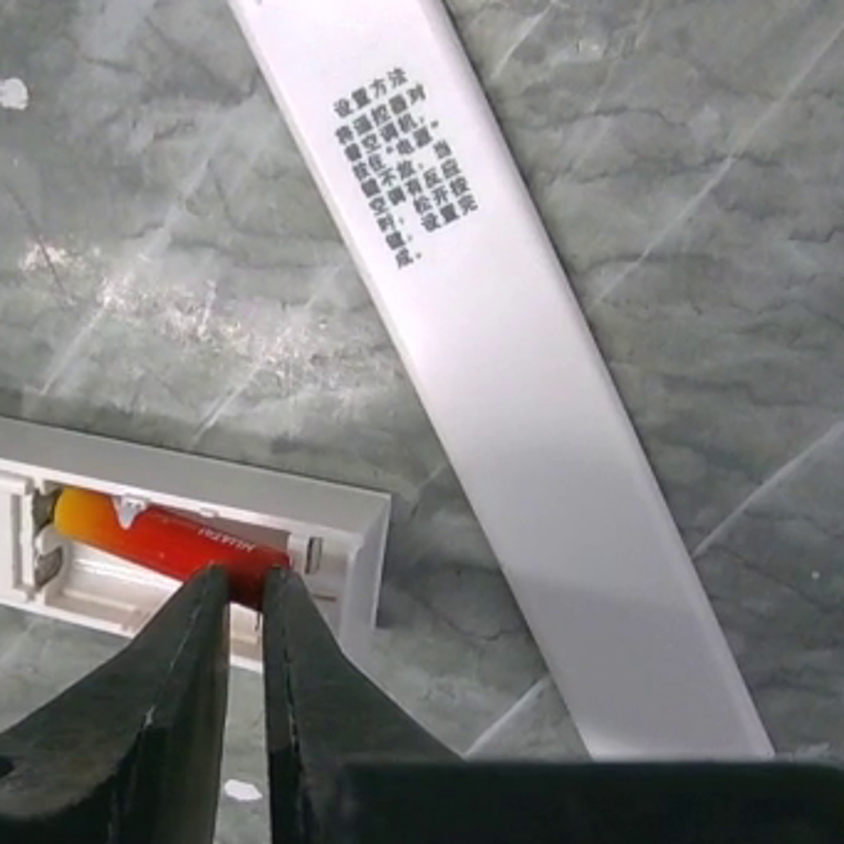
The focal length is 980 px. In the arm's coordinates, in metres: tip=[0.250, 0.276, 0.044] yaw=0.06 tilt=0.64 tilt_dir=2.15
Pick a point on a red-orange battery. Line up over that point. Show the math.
Red-orange battery: at (167, 543)
Spot straight below the gripper: (245, 591)
Offset right in the picture ≈ -0.016 m
Offset up in the picture ≈ 0.004 m
Picture right, in the arm's axes = (cos(yaw), sin(yaw)) = (cos(0.06), sin(0.06)) = (0.998, 0.060)
Picture up, in the arm's axes = (-sin(yaw), cos(yaw)) = (-0.060, 0.998)
Move = offset right × picture right + offset up × picture up = -0.016 × (0.998, 0.060) + 0.004 × (-0.060, 0.998) = (-0.016, 0.003) m
New position = tip + move = (0.250, 0.276) + (-0.016, 0.003) = (0.234, 0.279) m
Distance to move = √((-0.016)² + 0.003²) = 0.016 m
Lined up before moving (within 0.02 m)? 0.016 < 0.02, so yes
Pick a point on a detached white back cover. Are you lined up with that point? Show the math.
Detached white back cover: at (342, 16)
Spot straight below the gripper: (245, 591)
Offset right in the picture ≈ 0.005 m
Offset up in the picture ≈ 0.083 m
Picture right, in the arm's axes = (cos(yaw), sin(yaw)) = (cos(0.06), sin(0.06)) = (0.998, 0.060)
Picture up, in the arm's axes = (-sin(yaw), cos(yaw)) = (-0.060, 0.998)
Move = offset right × picture right + offset up × picture up = 0.005 × (0.998, 0.060) + 0.083 × (-0.060, 0.998) = (0.000, 0.083) m
New position = tip + move = (0.250, 0.276) + (0.000, 0.083) = (0.250, 0.359) m
Distance to move = √(0.000² + 0.083²) = 0.083 m
Lined up (within 0.02 m)? 0.083 ≥ 0.02, so no
